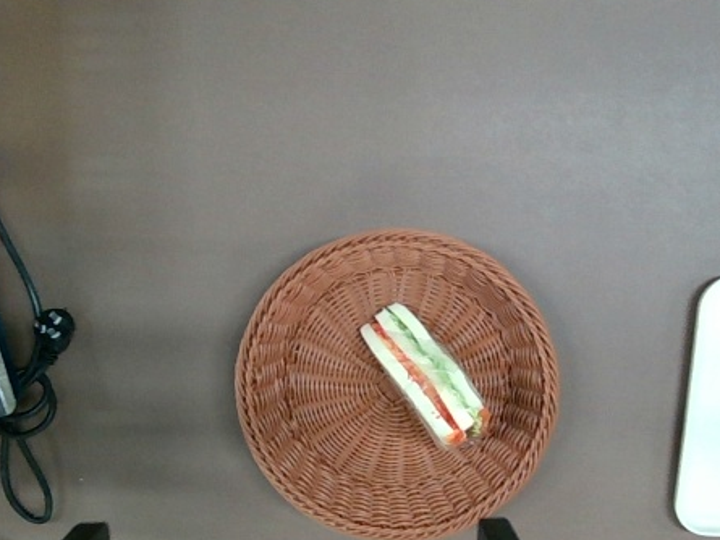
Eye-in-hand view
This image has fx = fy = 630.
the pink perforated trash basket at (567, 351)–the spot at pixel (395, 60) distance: pink perforated trash basket not found
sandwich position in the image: (423, 375)
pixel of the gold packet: gold packet not visible
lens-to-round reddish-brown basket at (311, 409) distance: 61 cm
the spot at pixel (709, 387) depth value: 60 cm
